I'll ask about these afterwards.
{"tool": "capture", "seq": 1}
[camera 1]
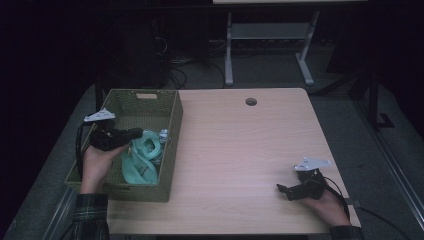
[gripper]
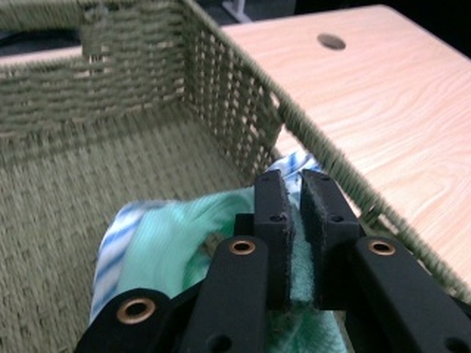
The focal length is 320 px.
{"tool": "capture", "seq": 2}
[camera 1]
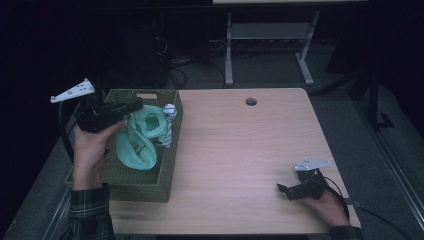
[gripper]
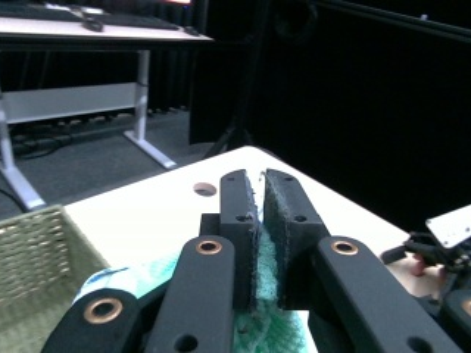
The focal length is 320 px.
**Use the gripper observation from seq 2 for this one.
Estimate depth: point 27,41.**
105.4 cm.

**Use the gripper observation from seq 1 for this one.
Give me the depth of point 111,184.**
27.8 cm.

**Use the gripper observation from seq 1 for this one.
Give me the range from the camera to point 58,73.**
27.2 cm.

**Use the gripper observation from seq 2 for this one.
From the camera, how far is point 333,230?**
60.6 cm.

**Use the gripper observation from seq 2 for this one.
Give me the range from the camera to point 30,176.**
160.3 cm.

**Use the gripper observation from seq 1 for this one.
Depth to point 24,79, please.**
26.4 cm.

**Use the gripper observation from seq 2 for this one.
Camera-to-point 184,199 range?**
58.8 cm.

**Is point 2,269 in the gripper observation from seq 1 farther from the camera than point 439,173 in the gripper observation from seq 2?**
No.

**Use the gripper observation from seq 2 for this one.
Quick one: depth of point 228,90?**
182.0 cm.

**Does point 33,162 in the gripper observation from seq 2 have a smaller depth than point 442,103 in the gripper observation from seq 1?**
No.

